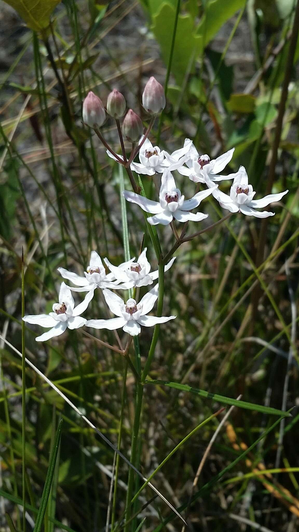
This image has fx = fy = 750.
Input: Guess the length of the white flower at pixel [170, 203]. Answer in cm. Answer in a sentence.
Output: I make the white flower at pixel [170, 203] about 2.0 cm.
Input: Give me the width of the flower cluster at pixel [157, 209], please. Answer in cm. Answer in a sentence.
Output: I'd estimate 6.2 cm.
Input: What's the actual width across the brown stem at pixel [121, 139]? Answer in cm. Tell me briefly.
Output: roughly 0.1 cm
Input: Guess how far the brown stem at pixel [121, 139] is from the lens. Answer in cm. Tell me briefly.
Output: Roughly 17.9 cm from the viewpoint.
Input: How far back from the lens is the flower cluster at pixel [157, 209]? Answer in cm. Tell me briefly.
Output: Roughly 17.9 cm.
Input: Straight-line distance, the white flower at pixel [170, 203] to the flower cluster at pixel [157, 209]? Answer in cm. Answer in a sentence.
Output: They're about 0.3 cm apart.
